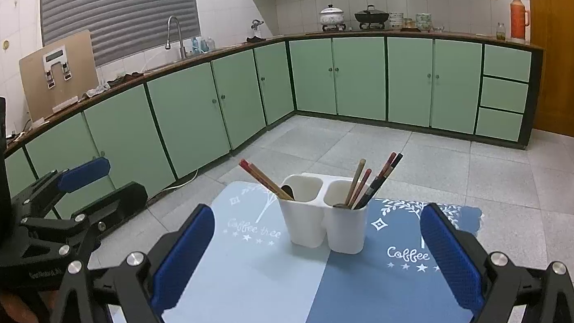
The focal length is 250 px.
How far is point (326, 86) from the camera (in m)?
2.199
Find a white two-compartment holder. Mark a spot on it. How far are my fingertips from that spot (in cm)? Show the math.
Where the fingertips would meet: at (320, 206), depth ≈ 12.9 cm
White two-compartment holder: at (311, 217), depth ≈ 39.8 cm
Forward = object depth - fingertip depth = 39.8 - 12.9 = 26.9 cm
Right of the fingertips ≈ -1.2 cm
Down from the fingertips ≈ 9.5 cm
Distance = √(forward² + right² + down²) = √(26.9² + (-1.2)² + 9.5²) = 28.6 cm
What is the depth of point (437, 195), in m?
1.239
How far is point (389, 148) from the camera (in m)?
1.740
